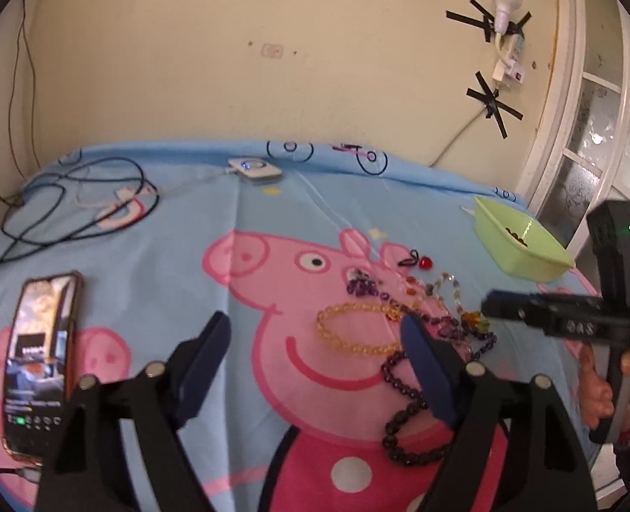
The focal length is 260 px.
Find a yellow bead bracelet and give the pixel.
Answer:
[355, 329]

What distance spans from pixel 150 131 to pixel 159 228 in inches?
10.31

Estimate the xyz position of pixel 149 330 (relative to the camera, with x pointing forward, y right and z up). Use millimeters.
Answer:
(150, -114, -51)

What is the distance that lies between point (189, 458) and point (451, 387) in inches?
5.09

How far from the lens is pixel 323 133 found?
0.442m

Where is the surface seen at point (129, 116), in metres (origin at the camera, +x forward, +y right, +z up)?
(0.329, -0.330, 0.246)

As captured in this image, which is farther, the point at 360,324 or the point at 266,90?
the point at 266,90

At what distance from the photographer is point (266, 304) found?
194 mm

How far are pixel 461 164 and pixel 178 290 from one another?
62.8 cm

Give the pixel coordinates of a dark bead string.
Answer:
[404, 412]

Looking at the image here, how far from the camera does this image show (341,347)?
0.574 feet

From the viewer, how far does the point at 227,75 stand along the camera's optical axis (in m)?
0.341

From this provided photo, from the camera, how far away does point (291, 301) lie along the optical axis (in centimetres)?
20.1

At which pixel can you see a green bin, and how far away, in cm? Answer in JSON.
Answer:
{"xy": [519, 244], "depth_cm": 25.4}

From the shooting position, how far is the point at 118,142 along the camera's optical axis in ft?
1.138

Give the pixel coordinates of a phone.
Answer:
[41, 361]

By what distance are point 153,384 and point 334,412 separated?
0.364 feet

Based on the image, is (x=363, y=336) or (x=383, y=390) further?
(x=363, y=336)

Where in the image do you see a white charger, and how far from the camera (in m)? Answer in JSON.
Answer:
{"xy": [255, 172], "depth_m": 0.371}

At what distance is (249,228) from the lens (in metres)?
0.268

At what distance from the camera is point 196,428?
110 mm

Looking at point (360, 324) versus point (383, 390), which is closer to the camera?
point (383, 390)
